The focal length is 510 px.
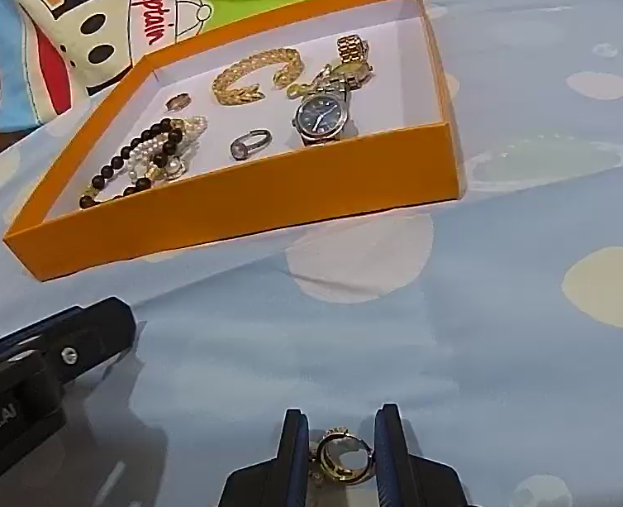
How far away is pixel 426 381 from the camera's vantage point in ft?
0.426

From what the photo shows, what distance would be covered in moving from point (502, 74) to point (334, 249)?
5.23 inches

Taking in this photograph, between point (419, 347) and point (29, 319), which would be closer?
point (419, 347)

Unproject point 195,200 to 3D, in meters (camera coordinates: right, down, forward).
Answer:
(-0.044, -0.020, 0.191)

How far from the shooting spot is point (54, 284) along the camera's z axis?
0.229 meters

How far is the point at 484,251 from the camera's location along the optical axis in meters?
0.155

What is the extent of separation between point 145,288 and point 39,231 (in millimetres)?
63

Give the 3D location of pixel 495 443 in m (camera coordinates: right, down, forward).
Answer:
(0.044, 0.045, 0.111)

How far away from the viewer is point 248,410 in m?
0.143

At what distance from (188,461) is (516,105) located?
19.0cm

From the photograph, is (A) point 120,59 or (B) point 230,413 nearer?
(B) point 230,413

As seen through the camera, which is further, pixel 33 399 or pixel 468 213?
pixel 468 213

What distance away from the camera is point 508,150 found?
0.186m

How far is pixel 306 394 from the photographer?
0.140 meters

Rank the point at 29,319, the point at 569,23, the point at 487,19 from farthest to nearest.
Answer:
the point at 487,19
the point at 569,23
the point at 29,319

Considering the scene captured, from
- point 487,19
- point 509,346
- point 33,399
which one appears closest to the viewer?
point 33,399

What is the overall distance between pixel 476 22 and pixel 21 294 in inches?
11.93

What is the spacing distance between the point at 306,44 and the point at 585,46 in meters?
0.183

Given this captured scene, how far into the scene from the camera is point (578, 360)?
11.8 cm

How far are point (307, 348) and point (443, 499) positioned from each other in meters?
0.076

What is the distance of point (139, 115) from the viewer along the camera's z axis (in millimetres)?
342

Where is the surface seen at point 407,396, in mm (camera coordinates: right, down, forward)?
(25, 37, 129)

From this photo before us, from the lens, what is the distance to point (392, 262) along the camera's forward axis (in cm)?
16.5
